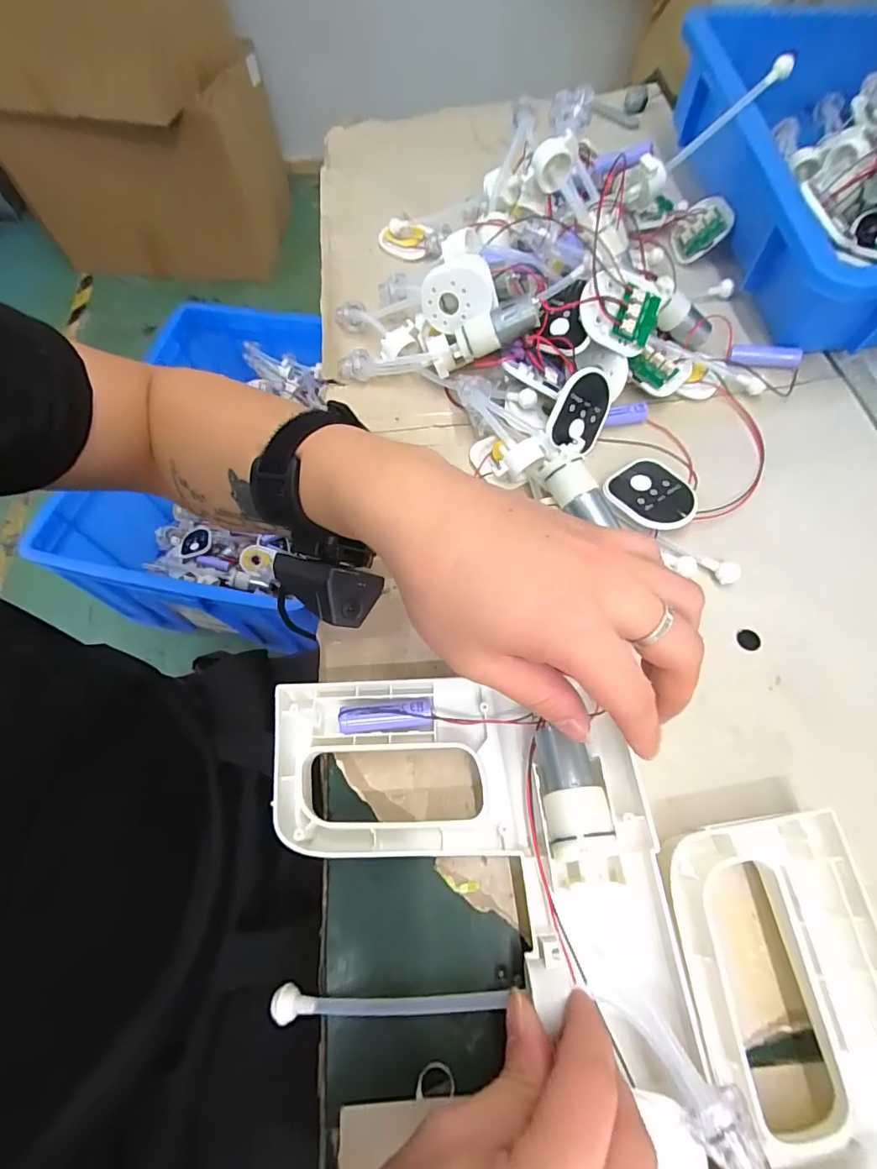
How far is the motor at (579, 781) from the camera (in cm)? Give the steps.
Endpoints: (545, 724), (570, 846)
True size ~ 6.1 cm
Size in pixels = sqrt((570 - 545)**2 + (846 - 724)**2) = 125 px
Focal length ~ 500 px
Depth = focal length * true size / size in pixels = 500 * 6.1 / 125 = 24.4 cm
